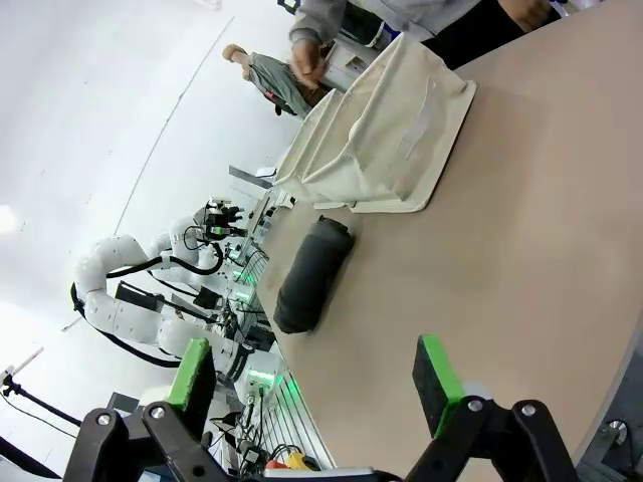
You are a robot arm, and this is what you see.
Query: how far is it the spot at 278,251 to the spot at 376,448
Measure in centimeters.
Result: 90.5 centimeters
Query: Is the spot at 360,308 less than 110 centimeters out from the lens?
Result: yes
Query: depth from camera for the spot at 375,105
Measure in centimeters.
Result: 41.3 centimeters
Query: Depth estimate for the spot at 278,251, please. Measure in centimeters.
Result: 119.2 centimeters
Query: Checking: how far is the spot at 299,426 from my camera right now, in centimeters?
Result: 81.1 centimeters
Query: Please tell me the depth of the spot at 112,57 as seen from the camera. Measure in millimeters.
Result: 4106 millimeters
